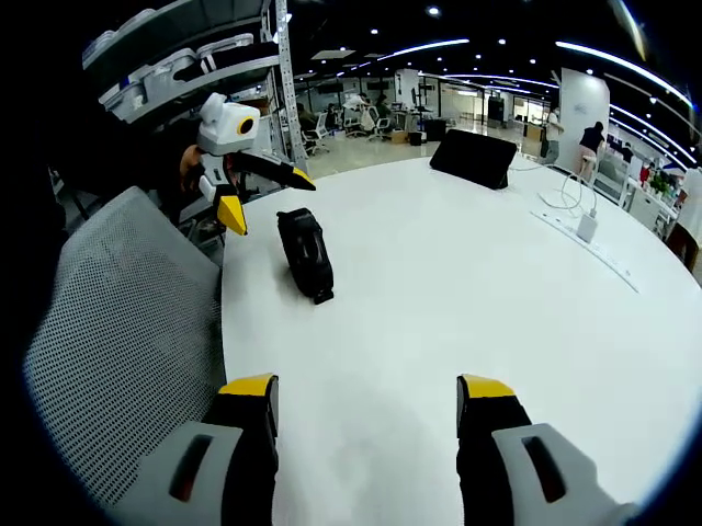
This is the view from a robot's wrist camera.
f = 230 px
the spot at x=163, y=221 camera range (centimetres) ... 24.7
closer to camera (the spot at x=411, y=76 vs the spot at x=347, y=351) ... spot at x=347, y=351
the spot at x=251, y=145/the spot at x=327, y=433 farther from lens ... spot at x=251, y=145
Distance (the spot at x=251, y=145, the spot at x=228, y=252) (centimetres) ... 19.1
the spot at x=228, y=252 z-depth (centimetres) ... 36.8
